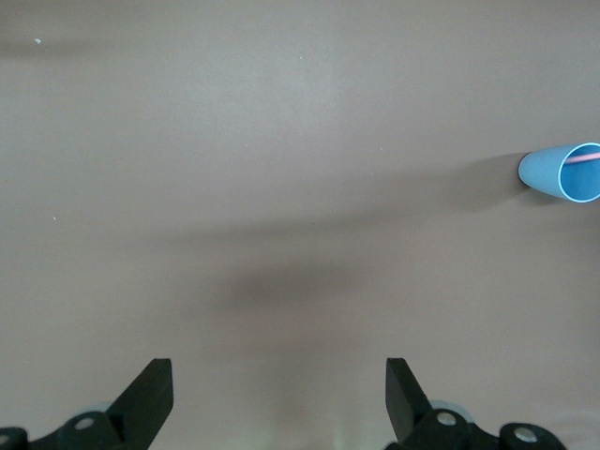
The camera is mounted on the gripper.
the chopstick near (583, 157) distance from lens: 0.509 metres
the cup near (548, 172) distance from lens: 0.501 metres
the spot at (394, 132) distance from lens: 0.541 metres
the spot at (104, 359) distance from lens: 0.605 metres
the spot at (397, 247) distance from lens: 0.587 metres
the spot at (487, 275) distance from lens: 0.610 metres
